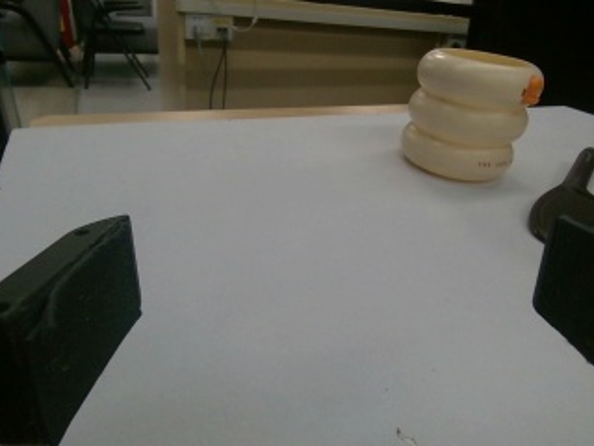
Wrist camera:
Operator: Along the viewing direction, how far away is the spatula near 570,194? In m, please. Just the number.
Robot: 0.334
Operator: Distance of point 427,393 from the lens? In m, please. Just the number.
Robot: 0.168
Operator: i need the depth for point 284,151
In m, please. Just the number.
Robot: 0.381
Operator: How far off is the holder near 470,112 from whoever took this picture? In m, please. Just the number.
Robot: 0.329
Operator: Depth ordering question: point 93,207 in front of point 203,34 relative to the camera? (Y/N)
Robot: Y.
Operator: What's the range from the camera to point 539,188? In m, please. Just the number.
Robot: 0.368
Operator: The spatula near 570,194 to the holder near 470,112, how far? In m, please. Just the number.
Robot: 0.108
